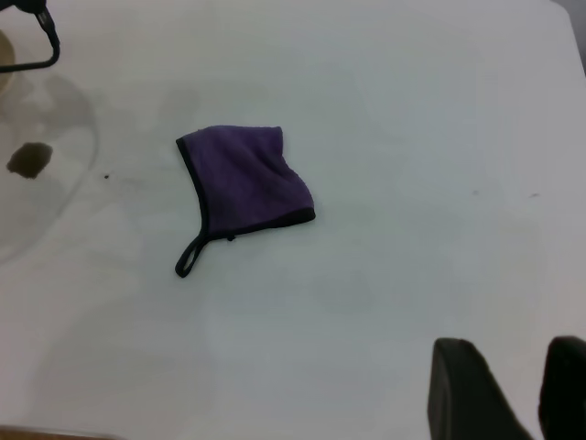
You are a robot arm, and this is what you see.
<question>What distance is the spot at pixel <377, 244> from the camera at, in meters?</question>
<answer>About 0.533 m from the camera.</answer>
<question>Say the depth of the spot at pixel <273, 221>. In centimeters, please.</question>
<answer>53.4 cm or so.</answer>
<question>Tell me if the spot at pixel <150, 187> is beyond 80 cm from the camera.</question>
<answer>no</answer>
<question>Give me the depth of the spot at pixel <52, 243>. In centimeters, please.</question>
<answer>About 52.6 cm from the camera.</answer>
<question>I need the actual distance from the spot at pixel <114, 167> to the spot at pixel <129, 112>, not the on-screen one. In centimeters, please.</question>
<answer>It's about 7.4 cm.</answer>
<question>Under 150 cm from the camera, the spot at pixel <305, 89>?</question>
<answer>yes</answer>
